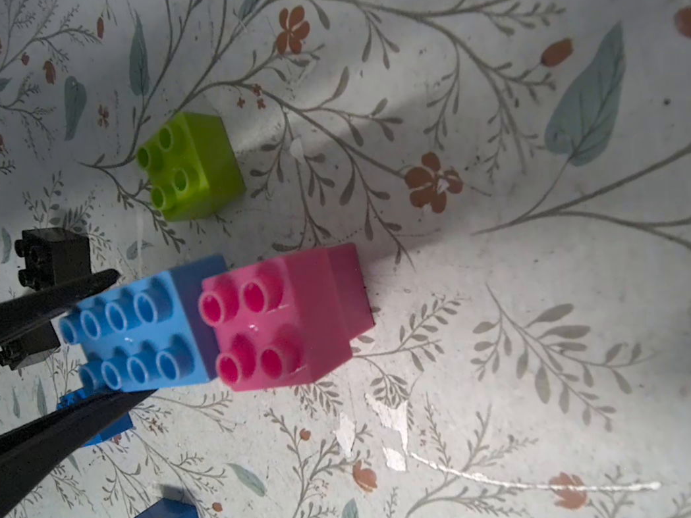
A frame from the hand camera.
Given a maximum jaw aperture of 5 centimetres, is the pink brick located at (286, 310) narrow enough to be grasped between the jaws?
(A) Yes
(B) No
A

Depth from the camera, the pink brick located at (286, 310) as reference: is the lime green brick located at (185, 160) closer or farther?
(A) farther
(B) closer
A

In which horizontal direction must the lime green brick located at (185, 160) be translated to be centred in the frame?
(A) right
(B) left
A

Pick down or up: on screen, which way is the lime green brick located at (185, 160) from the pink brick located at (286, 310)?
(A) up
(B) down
A

